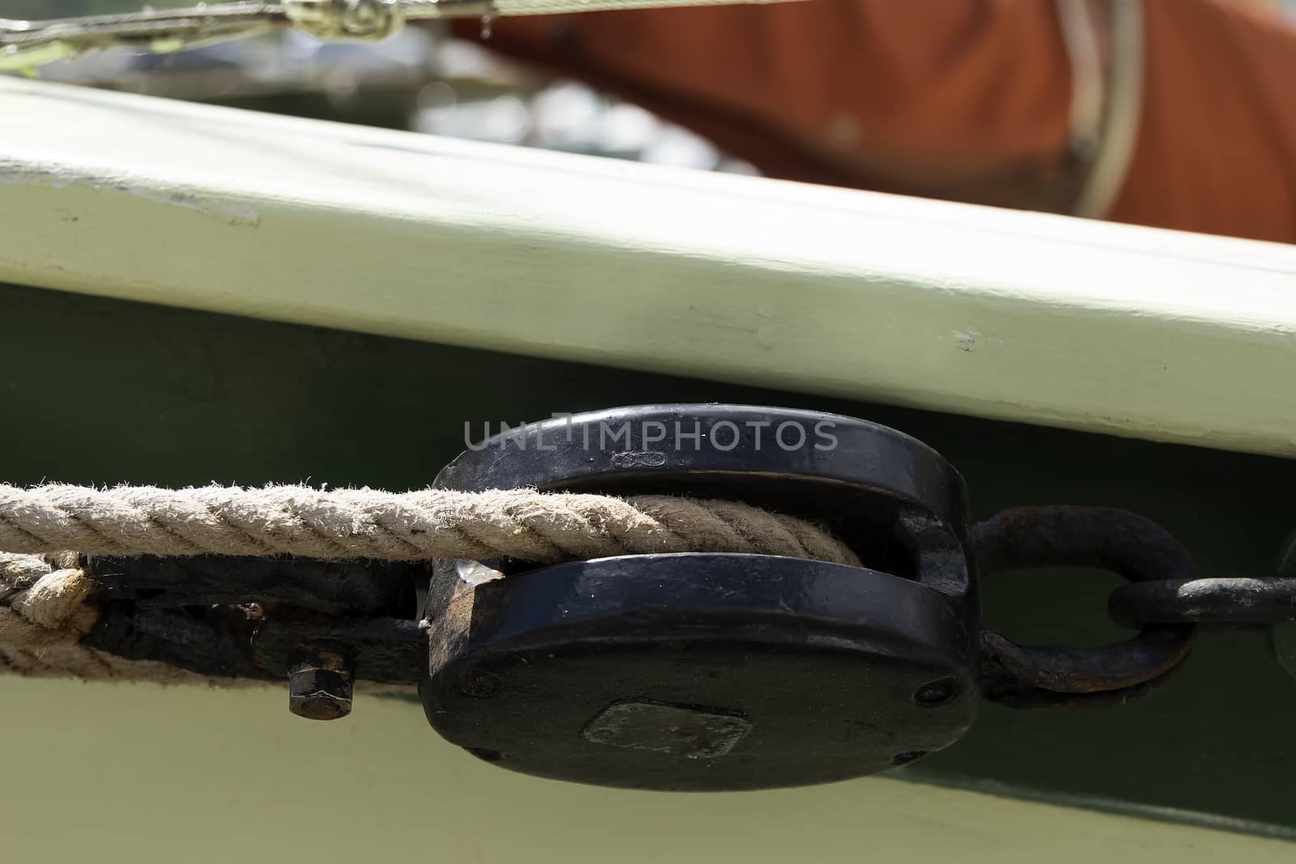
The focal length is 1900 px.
The width across the black metal fitting seen at column 690, row 613 works out to 12.3 centimeters.
Judging from the image, the black metal fitting seen at column 690, row 613 is about 40.0 centimeters long.
